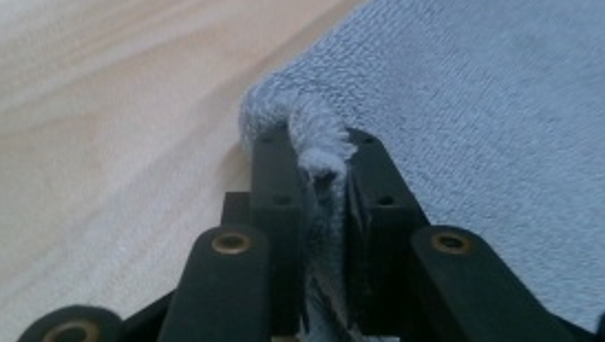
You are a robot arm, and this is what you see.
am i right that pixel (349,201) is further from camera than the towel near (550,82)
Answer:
no
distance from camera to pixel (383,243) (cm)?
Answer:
7.8 cm
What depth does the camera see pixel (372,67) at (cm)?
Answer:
14.2 cm
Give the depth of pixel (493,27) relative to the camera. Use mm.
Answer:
183 mm
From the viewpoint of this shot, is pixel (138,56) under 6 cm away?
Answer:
no
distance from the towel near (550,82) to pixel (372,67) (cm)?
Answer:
7.7 cm
